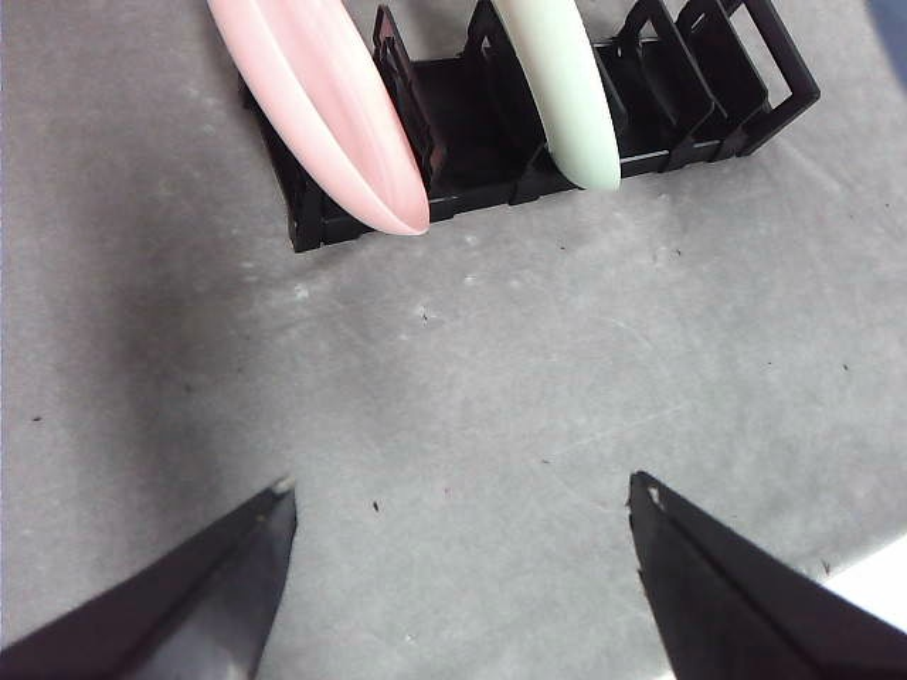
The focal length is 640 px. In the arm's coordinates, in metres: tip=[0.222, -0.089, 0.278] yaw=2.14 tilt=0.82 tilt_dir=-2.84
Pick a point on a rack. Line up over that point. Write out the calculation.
Rack: at (469, 136)
Going straight down, the gripper lands at: (339, 584)
Error right in the image ≈ 0.068 m
Error up in the image ≈ 0.297 m
Image right, in the arm's axes = (cos(yaw), sin(yaw)) = (cos(2.14), sin(2.14)) = (-0.539, 0.842)
Image up, in the arm's axes = (-sin(yaw), cos(yaw)) = (-0.842, -0.539)
Move = error right × image right + error up × image up = 0.068 × (-0.539, 0.842) + 0.297 × (-0.842, -0.539) = (-0.287, -0.103) m
New position = tip + move = (0.222, -0.089) + (-0.287, -0.103) = (-0.065, -0.192) m
Length of the move = √((-0.287)² + (-0.103)²) = 0.305 m
Lined up before the move (within 0.02 m)? 0.305 ≥ 0.02, so no
